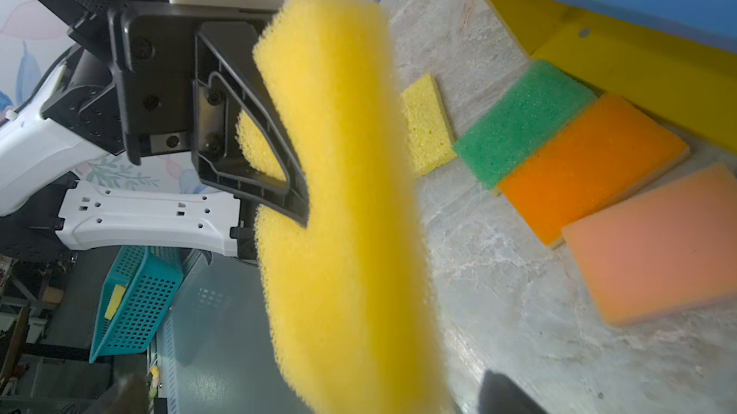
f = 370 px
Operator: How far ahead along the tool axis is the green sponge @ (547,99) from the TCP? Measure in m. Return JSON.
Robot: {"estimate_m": 0.280}
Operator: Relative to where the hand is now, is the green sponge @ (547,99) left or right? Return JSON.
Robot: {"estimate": "right"}
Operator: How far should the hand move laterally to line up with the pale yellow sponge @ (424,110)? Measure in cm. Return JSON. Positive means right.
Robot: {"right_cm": 14.4}
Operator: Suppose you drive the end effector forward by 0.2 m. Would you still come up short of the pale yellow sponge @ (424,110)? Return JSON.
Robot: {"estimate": true}
